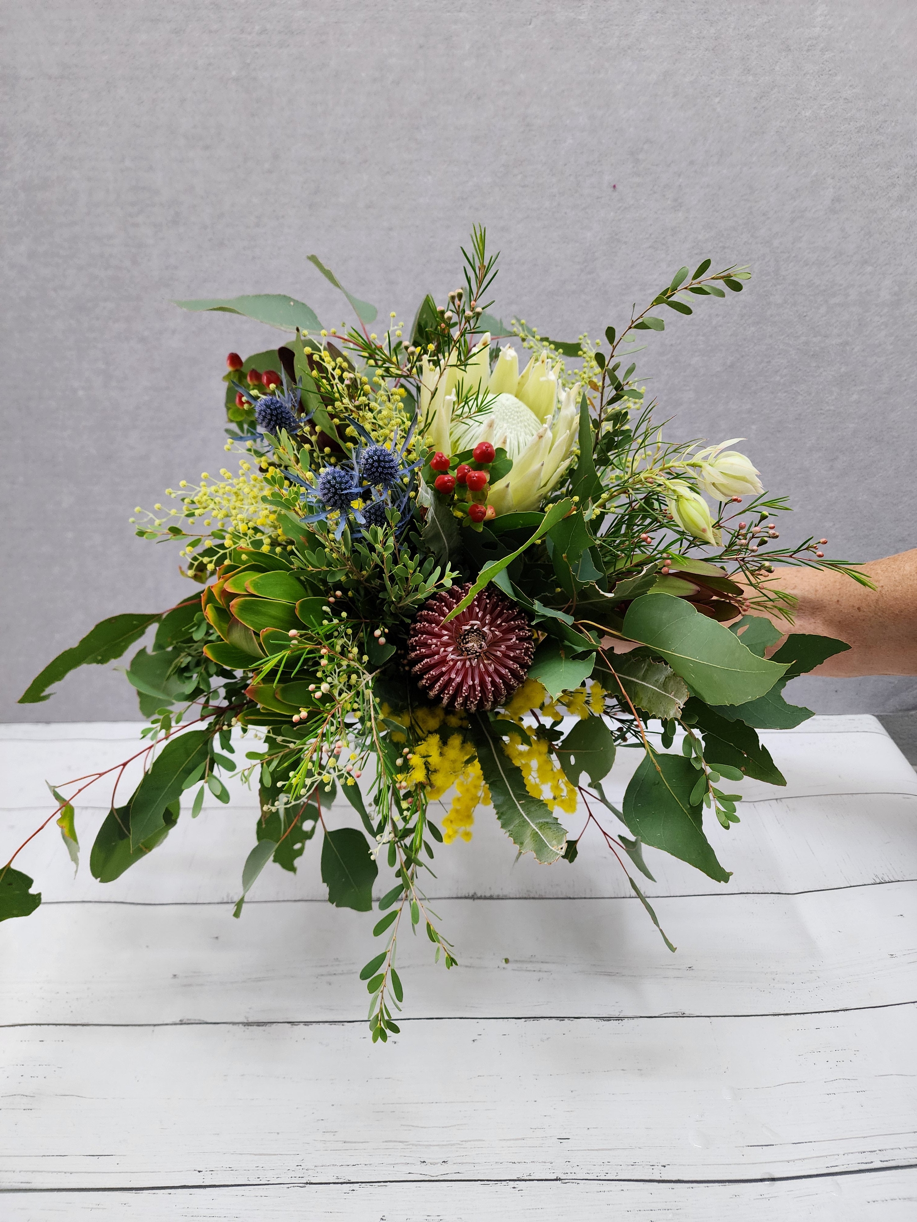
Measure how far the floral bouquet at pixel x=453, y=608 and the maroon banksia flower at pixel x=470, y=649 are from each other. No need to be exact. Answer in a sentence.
The estimated distance from the maroon banksia flower at pixel x=470, y=649 to the floral bouquet at pixel x=453, y=608 is 3 cm.
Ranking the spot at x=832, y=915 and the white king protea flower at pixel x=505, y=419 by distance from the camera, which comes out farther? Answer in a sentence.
Of the two, the spot at x=832, y=915 and the white king protea flower at pixel x=505, y=419, the farther is the spot at x=832, y=915.
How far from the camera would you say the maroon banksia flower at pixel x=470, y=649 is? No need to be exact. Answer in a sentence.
The distance from the camera to the maroon banksia flower at pixel x=470, y=649 is 54 cm.
